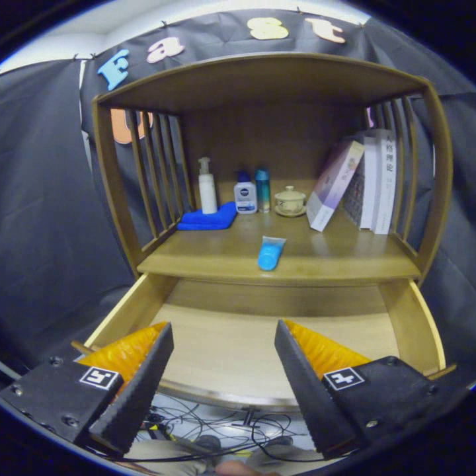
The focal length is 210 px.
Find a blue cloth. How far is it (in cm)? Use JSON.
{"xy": [218, 220], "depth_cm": 52.4}
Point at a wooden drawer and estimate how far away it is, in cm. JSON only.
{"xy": [224, 371], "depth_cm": 27.9}
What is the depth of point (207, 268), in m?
0.36
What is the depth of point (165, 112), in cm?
43.9
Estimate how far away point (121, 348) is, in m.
0.10
